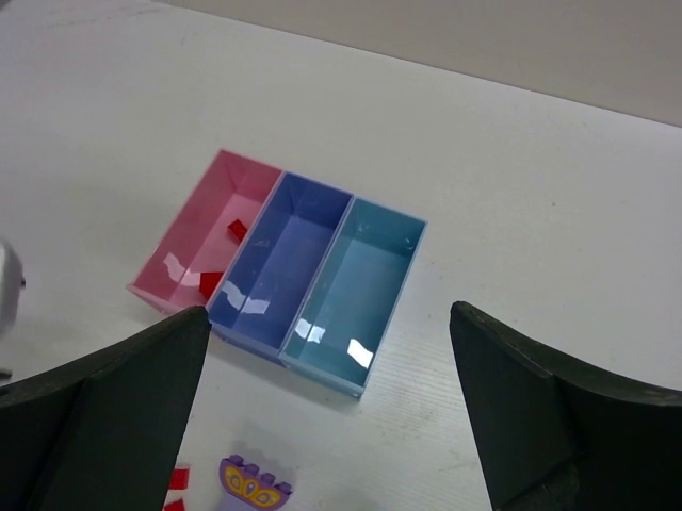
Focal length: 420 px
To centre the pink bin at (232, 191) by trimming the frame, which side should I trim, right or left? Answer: right
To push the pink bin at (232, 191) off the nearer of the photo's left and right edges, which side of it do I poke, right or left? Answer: right
